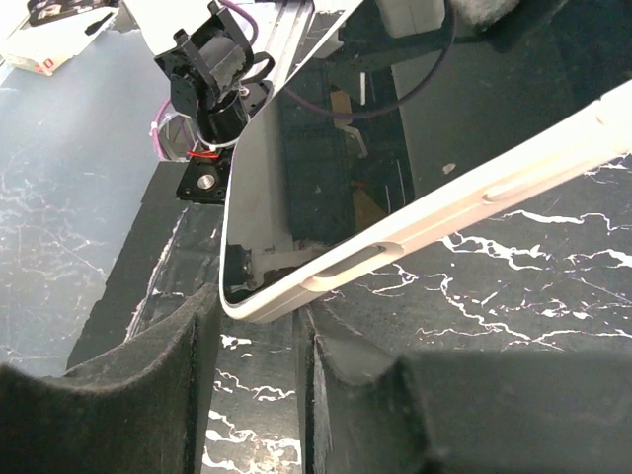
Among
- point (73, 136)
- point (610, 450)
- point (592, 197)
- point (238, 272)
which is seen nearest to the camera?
point (610, 450)

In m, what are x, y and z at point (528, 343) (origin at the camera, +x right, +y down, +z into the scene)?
(0.164, 0.083, 0.346)

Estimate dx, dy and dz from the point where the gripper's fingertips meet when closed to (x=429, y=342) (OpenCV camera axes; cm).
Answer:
(11.2, 6.6, 20.8)

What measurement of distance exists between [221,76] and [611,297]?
0.385m

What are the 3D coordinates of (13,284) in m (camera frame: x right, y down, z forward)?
(-0.336, 0.053, 0.442)

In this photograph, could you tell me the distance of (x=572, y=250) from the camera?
0.384 meters

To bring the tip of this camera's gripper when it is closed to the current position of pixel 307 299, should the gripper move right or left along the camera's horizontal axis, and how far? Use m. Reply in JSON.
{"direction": "right", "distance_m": 0.019}

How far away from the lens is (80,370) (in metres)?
0.070

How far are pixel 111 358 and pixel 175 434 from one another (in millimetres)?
21

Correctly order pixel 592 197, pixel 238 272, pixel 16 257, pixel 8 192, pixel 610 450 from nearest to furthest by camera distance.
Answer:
pixel 610 450, pixel 238 272, pixel 592 197, pixel 16 257, pixel 8 192

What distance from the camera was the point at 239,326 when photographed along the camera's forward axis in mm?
382

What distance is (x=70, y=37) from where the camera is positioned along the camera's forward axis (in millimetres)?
682

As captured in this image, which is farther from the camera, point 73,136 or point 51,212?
point 73,136

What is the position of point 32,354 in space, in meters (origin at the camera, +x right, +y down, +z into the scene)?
(-0.278, 0.115, 0.391)

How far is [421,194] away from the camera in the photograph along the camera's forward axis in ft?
0.245

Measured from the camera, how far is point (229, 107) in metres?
0.455

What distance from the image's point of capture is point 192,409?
3.95 inches

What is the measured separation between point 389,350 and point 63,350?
0.305m

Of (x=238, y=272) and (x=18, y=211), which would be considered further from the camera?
(x=18, y=211)

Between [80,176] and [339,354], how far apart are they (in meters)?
0.543

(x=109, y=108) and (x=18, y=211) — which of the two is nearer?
(x=18, y=211)

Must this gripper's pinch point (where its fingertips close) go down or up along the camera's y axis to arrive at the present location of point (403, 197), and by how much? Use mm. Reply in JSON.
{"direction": "up", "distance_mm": 26}

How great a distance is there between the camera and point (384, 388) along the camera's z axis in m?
0.042

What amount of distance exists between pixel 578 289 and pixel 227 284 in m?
0.340

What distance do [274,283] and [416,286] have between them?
0.296 metres

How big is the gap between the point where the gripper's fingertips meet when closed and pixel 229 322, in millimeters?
252

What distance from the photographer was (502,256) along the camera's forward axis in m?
0.388
